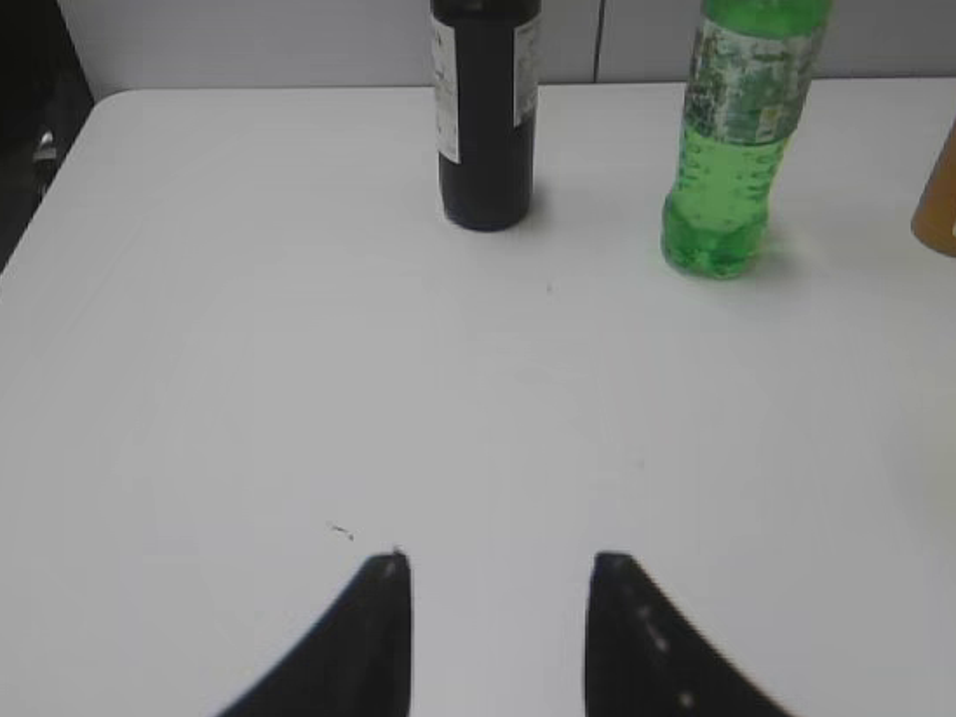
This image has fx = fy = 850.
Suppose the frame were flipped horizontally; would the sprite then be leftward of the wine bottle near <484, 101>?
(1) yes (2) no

1

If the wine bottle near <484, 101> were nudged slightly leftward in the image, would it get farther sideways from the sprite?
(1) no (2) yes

2

